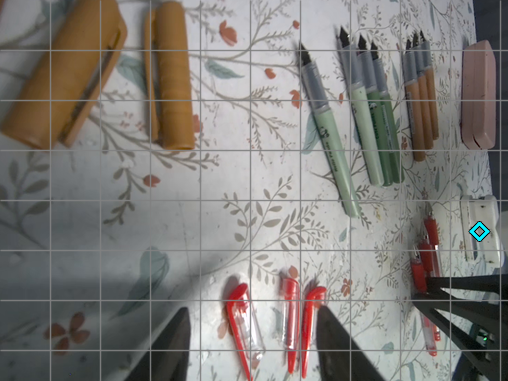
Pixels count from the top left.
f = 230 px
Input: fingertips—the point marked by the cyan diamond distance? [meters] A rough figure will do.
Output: 0.43m
